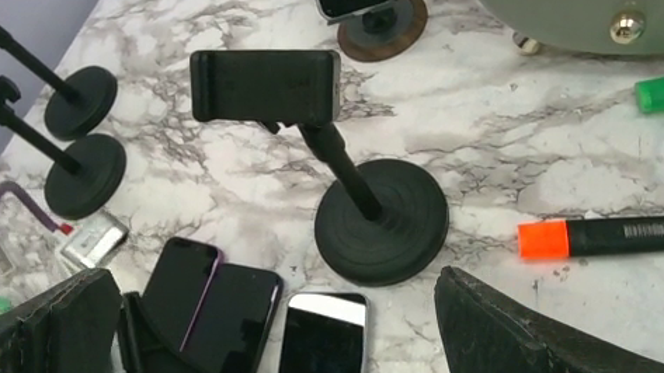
The left/right gap between the gripper fingers and the dark phone seen at (x=180, y=282) measures 3.9 inches to the left.
The camera is separated from the dark phone seen at (x=180, y=282) by 20.2 inches.
